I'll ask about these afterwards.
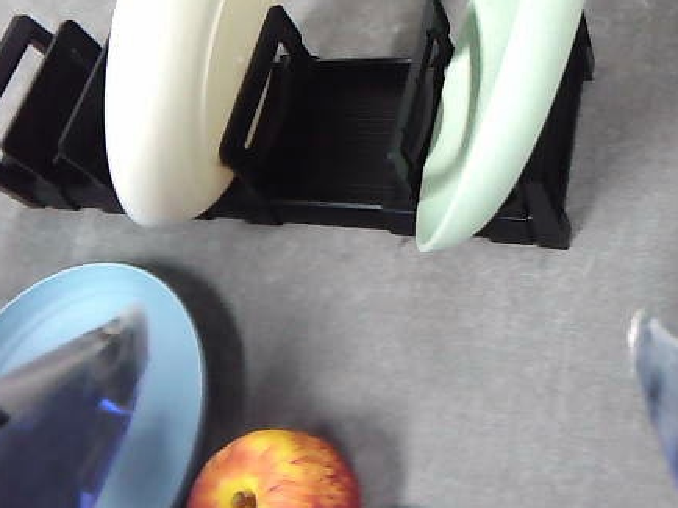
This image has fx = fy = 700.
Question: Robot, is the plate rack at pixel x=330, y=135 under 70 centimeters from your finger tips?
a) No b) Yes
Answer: b)

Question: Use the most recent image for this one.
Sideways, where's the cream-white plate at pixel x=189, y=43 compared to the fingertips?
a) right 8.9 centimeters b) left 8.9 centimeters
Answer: b)

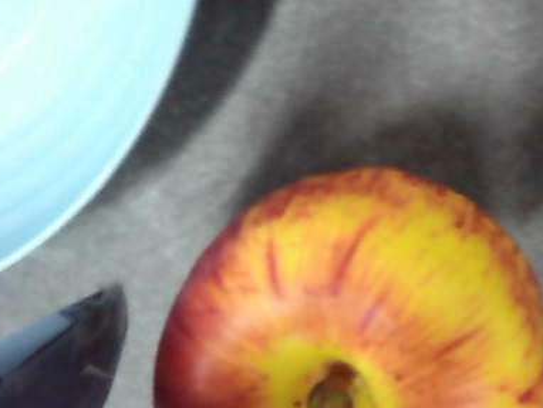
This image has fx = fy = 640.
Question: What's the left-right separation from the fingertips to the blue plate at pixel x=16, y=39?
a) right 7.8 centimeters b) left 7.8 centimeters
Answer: b)

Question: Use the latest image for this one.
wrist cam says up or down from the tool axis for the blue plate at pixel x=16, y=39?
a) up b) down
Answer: a)

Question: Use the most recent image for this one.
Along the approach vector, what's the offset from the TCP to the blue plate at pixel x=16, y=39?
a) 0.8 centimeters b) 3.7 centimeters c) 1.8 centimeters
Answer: b)

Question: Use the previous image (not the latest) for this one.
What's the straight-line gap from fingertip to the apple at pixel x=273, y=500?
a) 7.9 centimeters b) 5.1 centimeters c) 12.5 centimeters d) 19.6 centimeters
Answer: d)

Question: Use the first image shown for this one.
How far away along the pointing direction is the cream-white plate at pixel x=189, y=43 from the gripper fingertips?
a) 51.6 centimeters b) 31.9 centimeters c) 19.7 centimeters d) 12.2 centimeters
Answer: c)

